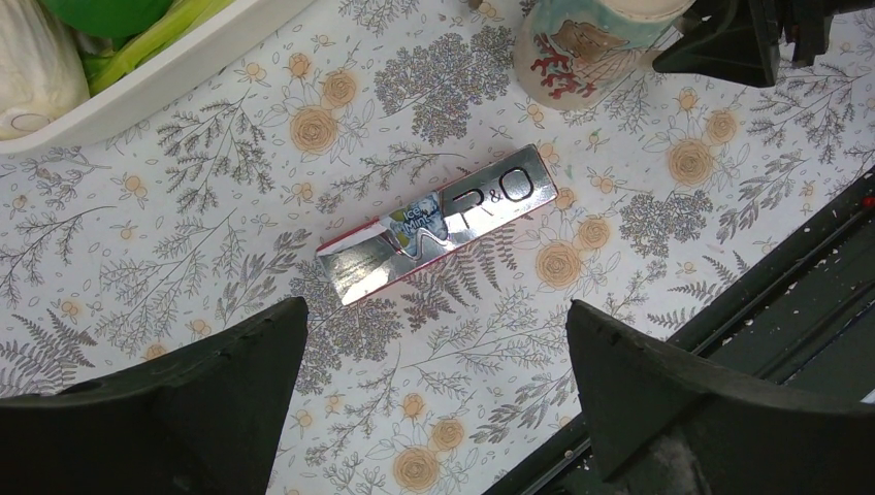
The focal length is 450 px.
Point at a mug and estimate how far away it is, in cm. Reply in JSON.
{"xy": [587, 38], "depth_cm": 27.3}
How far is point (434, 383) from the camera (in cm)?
38.2
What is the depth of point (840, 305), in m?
0.393
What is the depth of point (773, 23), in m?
0.238
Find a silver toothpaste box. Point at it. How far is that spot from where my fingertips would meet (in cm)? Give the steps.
Where the fingertips would meet: at (433, 308), depth ≈ 14.9 cm
Silver toothpaste box: at (368, 258), depth ≈ 33.4 cm
Ahead = object depth - fingertip depth = 33.4 - 14.9 = 18.5 cm
Right of the fingertips ≈ -5.1 cm
Down from the fingertips ≈ -1.4 cm
Straight-line distance = √(ahead² + right² + down²) = √(18.5² + (-5.1)² + (-1.4)²) = 19.2 cm
